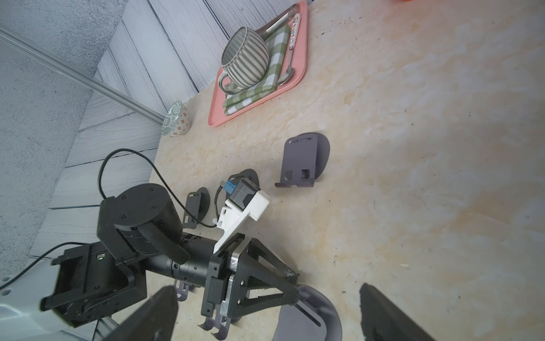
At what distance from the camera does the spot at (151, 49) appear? around 57.3 cm
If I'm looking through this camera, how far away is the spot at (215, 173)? around 45.2 cm
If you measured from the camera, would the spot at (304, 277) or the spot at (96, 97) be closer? the spot at (304, 277)
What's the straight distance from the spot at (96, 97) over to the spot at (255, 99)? around 65.3 cm
